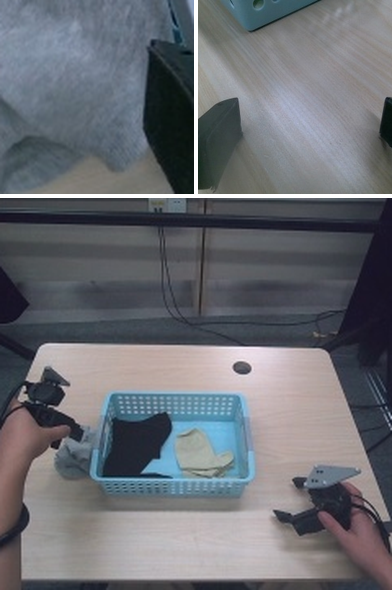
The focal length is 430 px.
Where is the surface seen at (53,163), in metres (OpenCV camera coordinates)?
(-0.020, 0.030, 0.195)

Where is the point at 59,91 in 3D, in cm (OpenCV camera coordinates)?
(-1.7, -0.3, 18.6)

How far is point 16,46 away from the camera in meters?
0.186

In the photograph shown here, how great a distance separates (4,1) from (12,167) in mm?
74

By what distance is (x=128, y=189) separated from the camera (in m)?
0.213

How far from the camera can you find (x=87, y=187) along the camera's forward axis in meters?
0.208

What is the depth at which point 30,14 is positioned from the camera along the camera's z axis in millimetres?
189

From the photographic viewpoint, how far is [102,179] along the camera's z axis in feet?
0.686

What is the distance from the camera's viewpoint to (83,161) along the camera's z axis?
20.6cm

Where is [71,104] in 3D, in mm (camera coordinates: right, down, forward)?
(-12, 3, 187)

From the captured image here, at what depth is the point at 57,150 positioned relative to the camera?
0.638ft

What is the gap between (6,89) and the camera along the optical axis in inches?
7.12

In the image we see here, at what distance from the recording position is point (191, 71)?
9.0 centimetres
